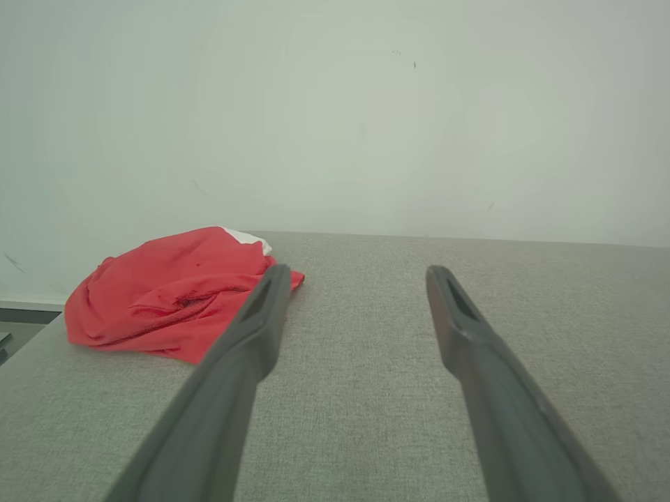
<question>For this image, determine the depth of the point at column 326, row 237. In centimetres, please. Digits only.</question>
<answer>47.9</answer>
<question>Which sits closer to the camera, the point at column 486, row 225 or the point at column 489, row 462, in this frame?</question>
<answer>point at column 489, row 462</answer>
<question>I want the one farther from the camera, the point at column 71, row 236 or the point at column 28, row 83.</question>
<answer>point at column 71, row 236</answer>
